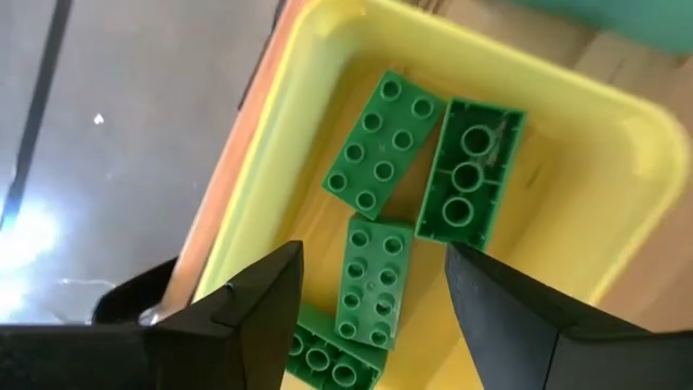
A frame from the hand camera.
### Along the viewing direction, how far away is the surface at (153, 70)?
1) 47.0 in
2) 96.9 in
1)

### In this picture, how far from the camera is the surface at (592, 111)?
1) 0.5 in
2) 1.1 in
3) 4.5 in
4) 2.2 in
3)

### How far away does the surface at (436, 174) sit from the point where this was shot?
1) 6.2 in
2) 3.9 in
1)

### Does the surface at (508, 307) sit beyond the 7 in mark from the camera?
1) Yes
2) No
2)

### How far is the surface at (436, 174) from the surface at (153, 70)?
1) 7.3 in
2) 52.3 in
3) 27.1 in
4) 14.0 in
2)

### What's the straight distance from the surface at (134, 223) over to the surface at (508, 307)?
1) 58.9 in
2) 280.8 in
3) 27.0 in
4) 128.6 in
1)

### How far is the surface at (509, 141) to the surface at (592, 111)?
1) 2.9 in
2) 1.4 in
2)

